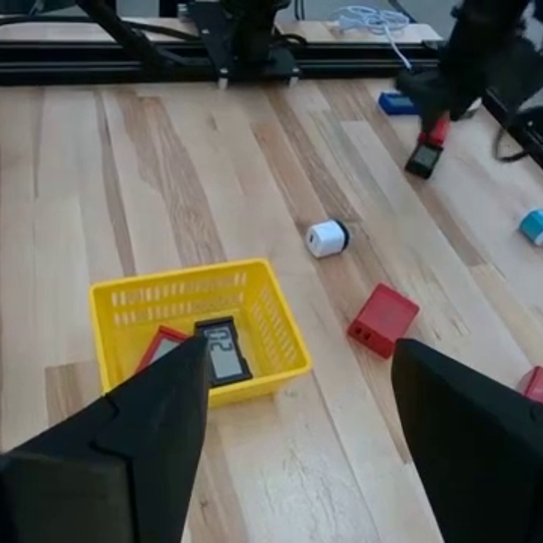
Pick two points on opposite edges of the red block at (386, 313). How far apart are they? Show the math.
Real span ≈ 5.9 cm
Endpoints: (367, 345), (399, 294)
Span in the image = √((399 − 367)² + (345 − 294)²) = 60 px
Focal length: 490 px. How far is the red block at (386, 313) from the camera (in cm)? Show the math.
Distance = focal length × real span / span in the image = 490 × 5.9 / 60 = 48.2 cm
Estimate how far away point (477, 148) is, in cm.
69.9
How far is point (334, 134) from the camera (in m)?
0.661
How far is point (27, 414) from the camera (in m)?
0.370
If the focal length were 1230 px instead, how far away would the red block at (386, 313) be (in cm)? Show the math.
Distance = focal length × real span / span in the image = 1230 × 5.9 / 60 = 121.0 cm
